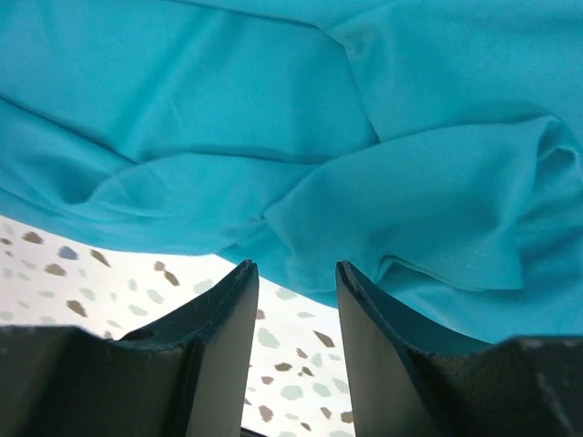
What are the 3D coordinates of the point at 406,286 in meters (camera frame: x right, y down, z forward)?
(0.054, 0.031, 0.181)

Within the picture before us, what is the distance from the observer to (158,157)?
21.5 centimetres

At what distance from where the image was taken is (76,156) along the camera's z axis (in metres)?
0.217

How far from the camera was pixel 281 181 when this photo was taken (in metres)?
0.193

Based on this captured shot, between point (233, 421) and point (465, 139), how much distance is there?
0.472 ft

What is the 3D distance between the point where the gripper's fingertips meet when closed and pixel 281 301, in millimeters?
106

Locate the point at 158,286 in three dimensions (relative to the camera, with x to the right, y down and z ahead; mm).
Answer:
(-107, 47, 272)

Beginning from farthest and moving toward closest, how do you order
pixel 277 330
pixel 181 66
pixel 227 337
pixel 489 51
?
1. pixel 277 330
2. pixel 181 66
3. pixel 489 51
4. pixel 227 337

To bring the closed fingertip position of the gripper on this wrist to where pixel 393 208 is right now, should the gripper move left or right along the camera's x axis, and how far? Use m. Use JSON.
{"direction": "right", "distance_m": 0.048}

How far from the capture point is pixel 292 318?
0.253 m

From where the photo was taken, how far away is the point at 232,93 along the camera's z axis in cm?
19.1

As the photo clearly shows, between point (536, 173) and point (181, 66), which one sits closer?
point (536, 173)

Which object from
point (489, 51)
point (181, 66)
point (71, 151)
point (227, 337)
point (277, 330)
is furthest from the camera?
point (277, 330)

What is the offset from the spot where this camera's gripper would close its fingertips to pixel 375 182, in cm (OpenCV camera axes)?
(3.9, -3.8, 2.7)

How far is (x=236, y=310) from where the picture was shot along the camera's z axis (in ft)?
0.322

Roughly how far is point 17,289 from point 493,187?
0.381 metres

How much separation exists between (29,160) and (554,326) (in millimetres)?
297

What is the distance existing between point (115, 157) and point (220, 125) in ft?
0.236

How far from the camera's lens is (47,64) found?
0.206 meters

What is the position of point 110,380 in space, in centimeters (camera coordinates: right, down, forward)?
(-2.2, 1.8, 4.1)

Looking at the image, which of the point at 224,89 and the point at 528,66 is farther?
the point at 224,89

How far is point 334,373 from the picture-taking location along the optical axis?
267 millimetres

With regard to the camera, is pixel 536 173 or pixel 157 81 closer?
pixel 536 173

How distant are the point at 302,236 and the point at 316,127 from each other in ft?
0.189

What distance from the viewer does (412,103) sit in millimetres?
166

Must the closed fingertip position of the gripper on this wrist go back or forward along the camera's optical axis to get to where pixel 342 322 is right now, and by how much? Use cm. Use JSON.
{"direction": "back", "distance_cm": 2.1}

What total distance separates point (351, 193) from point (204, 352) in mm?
129
